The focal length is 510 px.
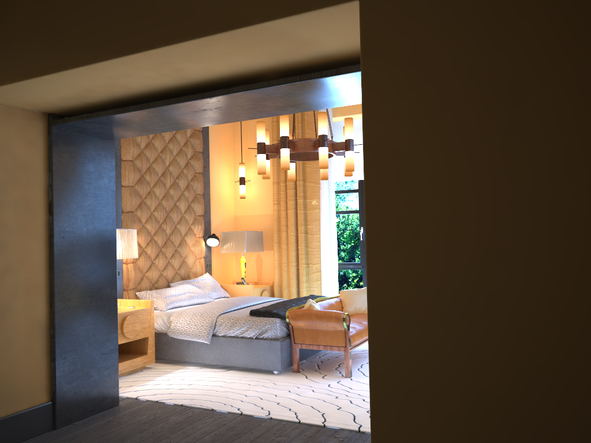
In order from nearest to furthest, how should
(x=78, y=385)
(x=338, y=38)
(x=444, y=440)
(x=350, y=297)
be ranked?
(x=444, y=440)
(x=338, y=38)
(x=78, y=385)
(x=350, y=297)

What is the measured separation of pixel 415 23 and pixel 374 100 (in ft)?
1.02

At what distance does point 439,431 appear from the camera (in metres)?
1.86

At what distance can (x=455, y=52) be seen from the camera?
1845 millimetres

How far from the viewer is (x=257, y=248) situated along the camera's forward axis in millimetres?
7288

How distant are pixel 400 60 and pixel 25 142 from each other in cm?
267

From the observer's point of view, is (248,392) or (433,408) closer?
(433,408)

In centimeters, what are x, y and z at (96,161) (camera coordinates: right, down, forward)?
(-152, -54, 392)

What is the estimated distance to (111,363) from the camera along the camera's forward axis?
13.1 feet

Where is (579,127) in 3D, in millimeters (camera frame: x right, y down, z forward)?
(928, -343, 1670)

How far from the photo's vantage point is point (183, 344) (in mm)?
5259

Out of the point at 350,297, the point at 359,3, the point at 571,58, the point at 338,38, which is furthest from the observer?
the point at 350,297

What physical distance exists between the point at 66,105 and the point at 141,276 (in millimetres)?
2885

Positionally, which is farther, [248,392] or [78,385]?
[248,392]

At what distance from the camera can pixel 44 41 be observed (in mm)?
2801

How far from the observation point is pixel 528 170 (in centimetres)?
174

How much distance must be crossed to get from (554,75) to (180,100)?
2.09 metres

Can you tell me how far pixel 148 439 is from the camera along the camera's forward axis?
3.32m

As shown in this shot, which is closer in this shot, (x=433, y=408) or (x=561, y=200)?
(x=561, y=200)

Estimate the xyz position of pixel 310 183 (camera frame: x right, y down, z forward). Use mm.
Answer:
(215, -690, 7187)

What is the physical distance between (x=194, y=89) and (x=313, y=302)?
266 cm

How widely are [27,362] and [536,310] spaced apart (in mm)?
3142

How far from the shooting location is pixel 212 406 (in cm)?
392
